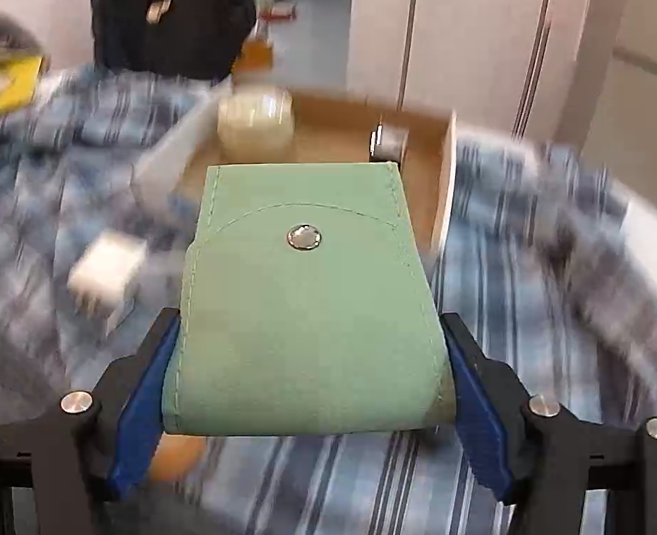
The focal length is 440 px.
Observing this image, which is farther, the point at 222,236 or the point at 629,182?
the point at 629,182

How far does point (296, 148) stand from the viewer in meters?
0.411

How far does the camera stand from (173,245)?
0.317 m

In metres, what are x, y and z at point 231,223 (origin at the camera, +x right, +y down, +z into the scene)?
(-0.030, -0.013, 0.132)

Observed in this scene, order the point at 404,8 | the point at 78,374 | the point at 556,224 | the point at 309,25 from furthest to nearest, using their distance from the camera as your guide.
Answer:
the point at 309,25
the point at 404,8
the point at 556,224
the point at 78,374

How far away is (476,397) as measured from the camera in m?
0.088

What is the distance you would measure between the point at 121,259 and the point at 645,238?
1.574 feet

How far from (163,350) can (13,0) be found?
2.006 m

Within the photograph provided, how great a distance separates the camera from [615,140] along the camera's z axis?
1087 mm

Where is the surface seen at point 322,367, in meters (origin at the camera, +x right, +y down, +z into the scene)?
(-0.001, 0.024, 0.103)

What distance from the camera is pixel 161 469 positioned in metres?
0.196

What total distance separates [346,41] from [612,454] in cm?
302.2

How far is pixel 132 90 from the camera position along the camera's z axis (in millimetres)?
438

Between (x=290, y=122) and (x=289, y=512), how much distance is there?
0.321 metres

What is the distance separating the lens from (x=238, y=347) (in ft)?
0.345

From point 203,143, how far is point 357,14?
4.838 ft

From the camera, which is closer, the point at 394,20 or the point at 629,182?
the point at 629,182

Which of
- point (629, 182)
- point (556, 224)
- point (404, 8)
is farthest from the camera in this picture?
point (404, 8)

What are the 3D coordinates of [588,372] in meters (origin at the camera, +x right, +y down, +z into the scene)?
(0.181, 0.079, 0.259)

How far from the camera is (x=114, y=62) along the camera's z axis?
139.2 cm

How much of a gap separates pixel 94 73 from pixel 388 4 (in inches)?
54.16

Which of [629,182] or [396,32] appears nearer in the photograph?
[629,182]

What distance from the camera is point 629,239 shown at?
0.359 metres
